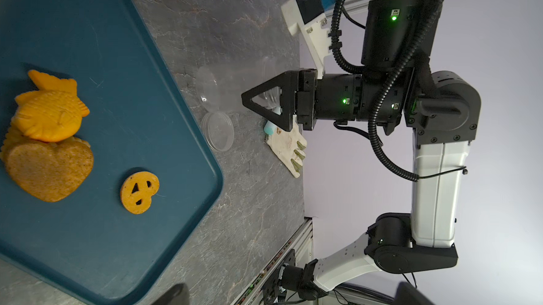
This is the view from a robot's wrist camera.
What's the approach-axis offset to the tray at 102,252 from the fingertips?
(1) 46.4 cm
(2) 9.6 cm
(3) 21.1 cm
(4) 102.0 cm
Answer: (2) 9.6 cm
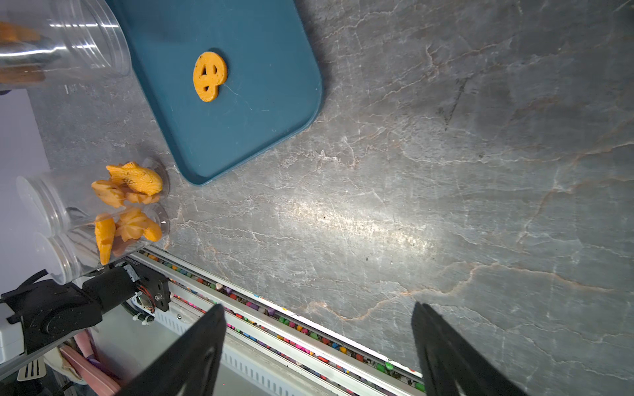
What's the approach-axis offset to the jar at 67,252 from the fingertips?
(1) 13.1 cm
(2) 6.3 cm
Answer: (1) 13.1 cm
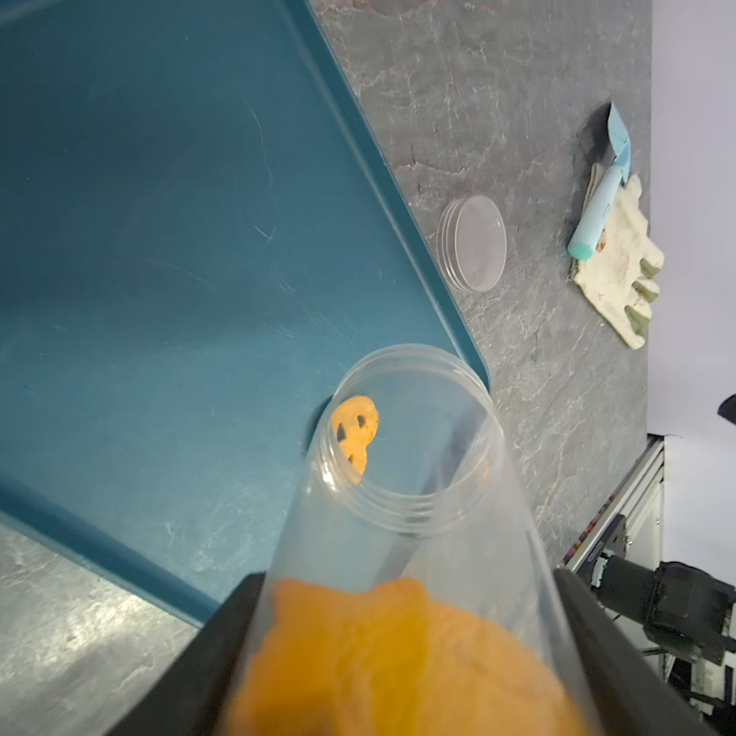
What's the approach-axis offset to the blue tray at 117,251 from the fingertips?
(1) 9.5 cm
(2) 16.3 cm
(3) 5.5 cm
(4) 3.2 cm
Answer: (1) 9.5 cm
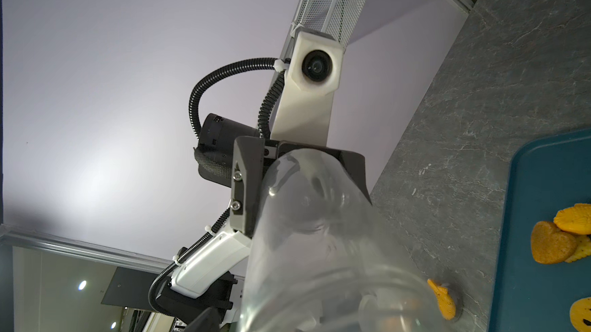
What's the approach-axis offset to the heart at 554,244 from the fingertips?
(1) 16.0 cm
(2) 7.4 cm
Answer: (1) 16.0 cm
